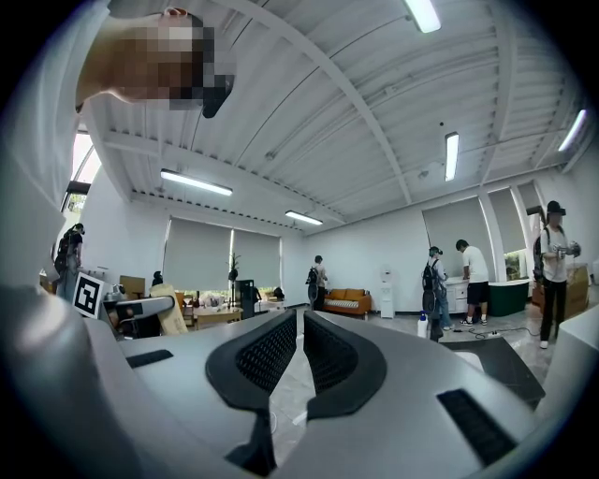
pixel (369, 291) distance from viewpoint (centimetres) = 356
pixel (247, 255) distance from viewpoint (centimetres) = 418
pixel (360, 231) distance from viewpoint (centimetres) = 400
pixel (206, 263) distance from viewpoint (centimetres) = 340
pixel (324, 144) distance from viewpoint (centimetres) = 171
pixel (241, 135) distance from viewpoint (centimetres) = 148
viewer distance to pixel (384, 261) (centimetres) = 339
